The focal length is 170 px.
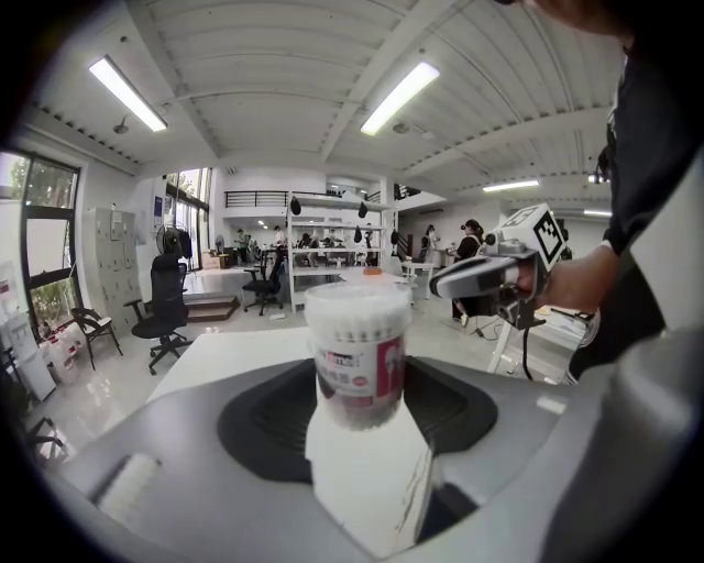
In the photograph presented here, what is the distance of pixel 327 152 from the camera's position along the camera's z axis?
2.415 metres

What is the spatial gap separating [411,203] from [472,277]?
634.2 centimetres

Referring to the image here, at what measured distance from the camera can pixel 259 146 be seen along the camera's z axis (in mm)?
2211

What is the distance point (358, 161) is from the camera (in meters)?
2.975

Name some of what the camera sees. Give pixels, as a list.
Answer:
- container (358, 355)

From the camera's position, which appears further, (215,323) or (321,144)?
(321,144)

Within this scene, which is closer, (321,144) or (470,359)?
(470,359)

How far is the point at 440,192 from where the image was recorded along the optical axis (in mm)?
4036

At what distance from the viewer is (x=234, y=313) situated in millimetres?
2376

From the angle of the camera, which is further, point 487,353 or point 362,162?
point 362,162

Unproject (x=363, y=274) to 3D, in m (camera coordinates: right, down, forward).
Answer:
(0.139, -0.094, 2.565)

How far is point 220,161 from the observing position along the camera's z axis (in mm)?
2069

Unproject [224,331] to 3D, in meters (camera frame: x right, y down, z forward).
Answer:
(-1.751, 0.694, 1.854)

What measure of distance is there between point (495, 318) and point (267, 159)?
4.928 m

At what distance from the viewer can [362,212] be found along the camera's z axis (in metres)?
2.754

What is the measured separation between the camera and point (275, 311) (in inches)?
101.69

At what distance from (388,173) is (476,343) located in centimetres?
361.1

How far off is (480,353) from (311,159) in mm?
4024
